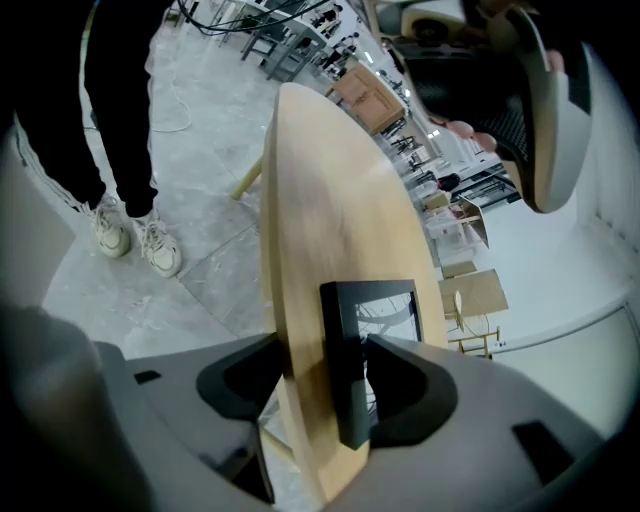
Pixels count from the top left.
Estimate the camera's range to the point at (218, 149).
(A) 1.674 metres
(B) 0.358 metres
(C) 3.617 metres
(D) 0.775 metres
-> D
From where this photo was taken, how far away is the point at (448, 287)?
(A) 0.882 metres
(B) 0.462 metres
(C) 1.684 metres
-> C
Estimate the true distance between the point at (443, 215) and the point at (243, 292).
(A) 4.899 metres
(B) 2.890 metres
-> B
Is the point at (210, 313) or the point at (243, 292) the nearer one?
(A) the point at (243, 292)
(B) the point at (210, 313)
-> B
